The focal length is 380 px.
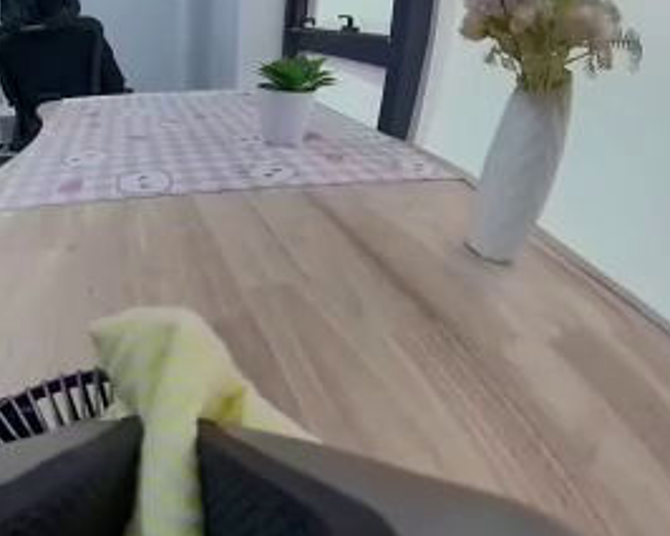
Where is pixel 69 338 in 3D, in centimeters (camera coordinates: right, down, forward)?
(-18.5, 5.6, 22.7)

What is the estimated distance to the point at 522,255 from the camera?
1.585ft

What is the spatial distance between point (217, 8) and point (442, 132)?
5.469ft

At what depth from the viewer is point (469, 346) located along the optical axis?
1.075ft

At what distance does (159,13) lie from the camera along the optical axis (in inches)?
87.13

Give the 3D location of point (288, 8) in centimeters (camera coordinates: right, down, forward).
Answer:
(-14.8, -136.0, 180.1)

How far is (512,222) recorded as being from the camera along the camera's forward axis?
420 millimetres

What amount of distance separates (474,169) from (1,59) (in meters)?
1.82

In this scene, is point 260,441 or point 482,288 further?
point 482,288

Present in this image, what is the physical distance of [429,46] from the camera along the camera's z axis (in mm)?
1196

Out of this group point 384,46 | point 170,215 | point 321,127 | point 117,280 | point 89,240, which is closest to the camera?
point 117,280

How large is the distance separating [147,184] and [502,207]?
1.389 feet

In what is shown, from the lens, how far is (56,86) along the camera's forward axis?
1209mm

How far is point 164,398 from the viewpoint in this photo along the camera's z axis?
3.83 inches

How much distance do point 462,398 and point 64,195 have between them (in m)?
0.48

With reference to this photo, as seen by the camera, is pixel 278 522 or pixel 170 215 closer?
pixel 278 522

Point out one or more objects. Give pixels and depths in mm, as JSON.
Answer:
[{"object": "yellow cloth", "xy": [162, 388], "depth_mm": 99}]

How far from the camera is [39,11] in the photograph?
3.097ft
